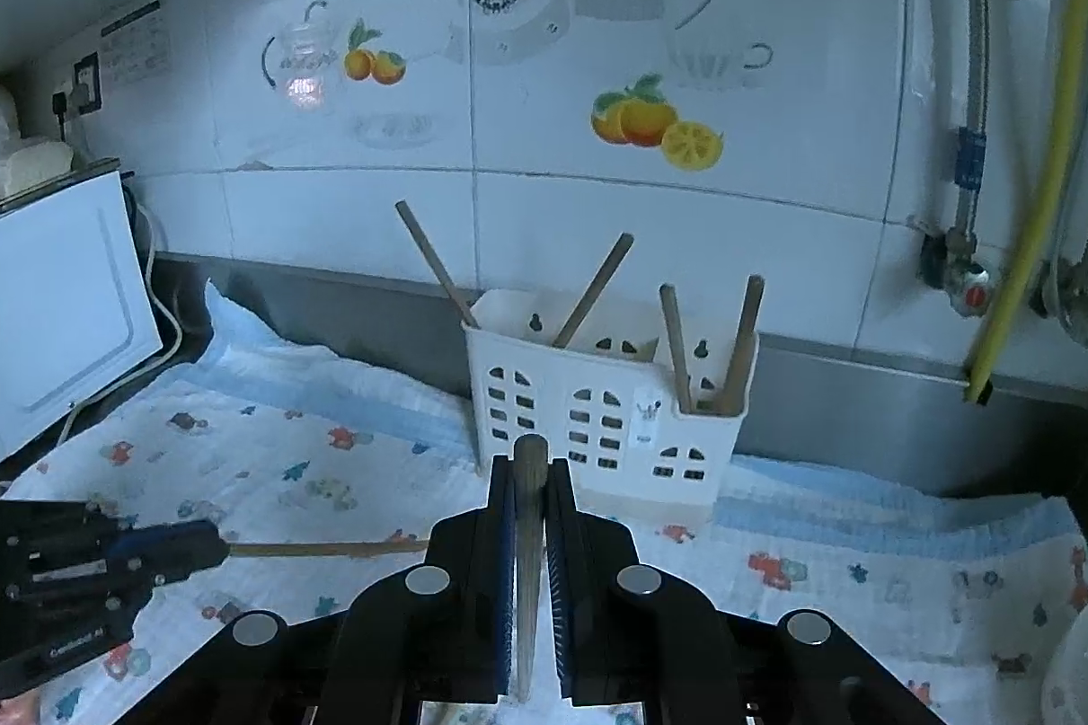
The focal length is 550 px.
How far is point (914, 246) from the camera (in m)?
0.34
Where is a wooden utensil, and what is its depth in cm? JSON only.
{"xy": [601, 281], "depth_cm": 31.4}
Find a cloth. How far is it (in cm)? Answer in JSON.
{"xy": [271, 439], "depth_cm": 47.5}
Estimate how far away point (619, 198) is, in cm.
41.4
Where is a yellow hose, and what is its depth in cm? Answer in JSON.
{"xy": [990, 350], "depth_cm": 32.9}
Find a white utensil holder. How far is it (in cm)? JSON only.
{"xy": [601, 399], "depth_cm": 35.0}
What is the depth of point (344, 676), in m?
0.06
